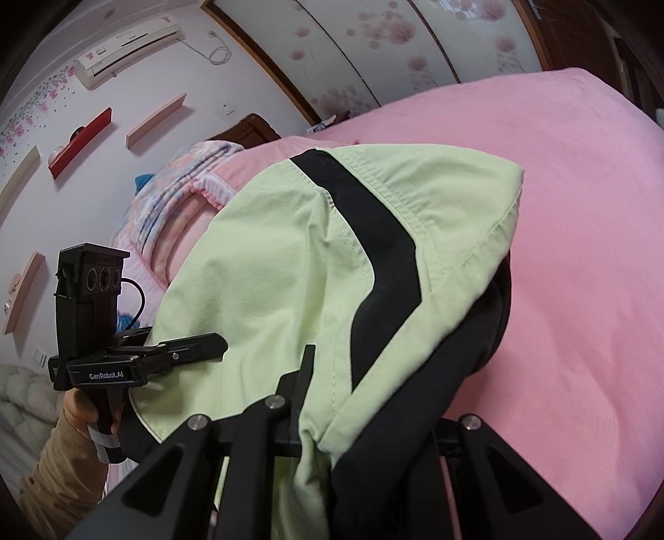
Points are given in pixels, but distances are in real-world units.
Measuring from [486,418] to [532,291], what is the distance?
0.16 meters

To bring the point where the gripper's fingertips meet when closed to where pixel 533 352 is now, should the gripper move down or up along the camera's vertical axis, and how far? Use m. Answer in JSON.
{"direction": "down", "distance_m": 0.034}

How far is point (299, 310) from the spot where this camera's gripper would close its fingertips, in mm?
33

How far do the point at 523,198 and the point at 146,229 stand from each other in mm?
938

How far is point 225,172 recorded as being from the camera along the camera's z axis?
0.70m

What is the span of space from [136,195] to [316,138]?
3.510 ft

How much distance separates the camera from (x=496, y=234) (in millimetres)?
69

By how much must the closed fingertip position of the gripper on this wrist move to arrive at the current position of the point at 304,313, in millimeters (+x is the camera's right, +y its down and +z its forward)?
(-17, -21, 11)

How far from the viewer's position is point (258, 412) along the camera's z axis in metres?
0.07

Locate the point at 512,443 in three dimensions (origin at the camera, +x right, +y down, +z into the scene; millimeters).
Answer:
(170, 150, 162)

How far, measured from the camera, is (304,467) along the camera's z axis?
60mm

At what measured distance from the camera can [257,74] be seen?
61.41 inches

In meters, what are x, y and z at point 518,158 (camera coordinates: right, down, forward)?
(0.375, -0.257, 0.367)

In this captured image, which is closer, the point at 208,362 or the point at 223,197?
the point at 208,362

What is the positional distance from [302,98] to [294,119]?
0.797 ft

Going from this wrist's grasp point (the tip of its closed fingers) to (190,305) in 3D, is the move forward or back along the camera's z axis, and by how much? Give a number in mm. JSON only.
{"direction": "forward", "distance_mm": 39}

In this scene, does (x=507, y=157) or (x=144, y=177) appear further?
(x=144, y=177)

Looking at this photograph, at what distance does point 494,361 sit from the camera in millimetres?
224

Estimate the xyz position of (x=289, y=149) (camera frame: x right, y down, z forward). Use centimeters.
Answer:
(-17.5, -54.0, 90.2)

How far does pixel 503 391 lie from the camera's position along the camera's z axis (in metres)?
0.20

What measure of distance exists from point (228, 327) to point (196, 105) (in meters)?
1.89

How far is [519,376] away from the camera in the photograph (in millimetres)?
197

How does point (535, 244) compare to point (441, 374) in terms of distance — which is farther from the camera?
point (535, 244)

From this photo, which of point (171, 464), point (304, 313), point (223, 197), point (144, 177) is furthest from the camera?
point (144, 177)

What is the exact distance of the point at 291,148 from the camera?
35.80 inches

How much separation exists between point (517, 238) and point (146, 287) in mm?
822

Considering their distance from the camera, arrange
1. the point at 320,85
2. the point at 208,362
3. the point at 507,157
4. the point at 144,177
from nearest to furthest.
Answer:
the point at 208,362
the point at 507,157
the point at 144,177
the point at 320,85
